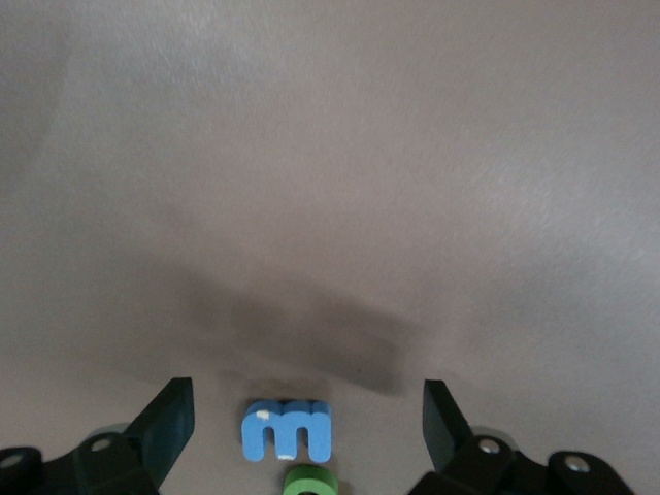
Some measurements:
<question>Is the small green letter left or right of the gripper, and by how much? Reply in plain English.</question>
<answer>4 mm to the right or so.</answer>
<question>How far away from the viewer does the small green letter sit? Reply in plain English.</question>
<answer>Maybe 167 mm.</answer>
